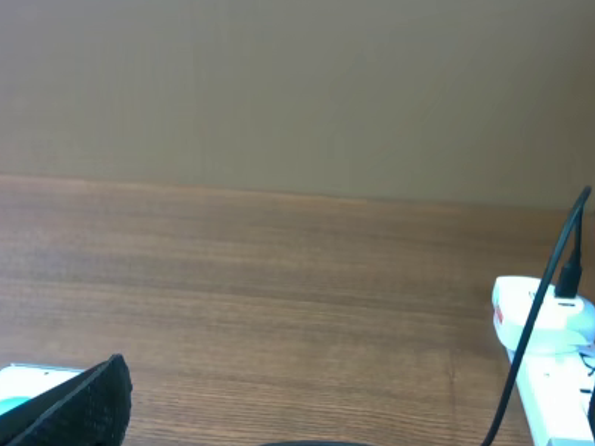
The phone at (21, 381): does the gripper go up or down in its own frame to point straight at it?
Move down.
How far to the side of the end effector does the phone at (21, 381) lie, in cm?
22.7 centimetres to the left, approximately.
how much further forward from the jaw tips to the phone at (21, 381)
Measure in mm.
166 millimetres along the approach axis.
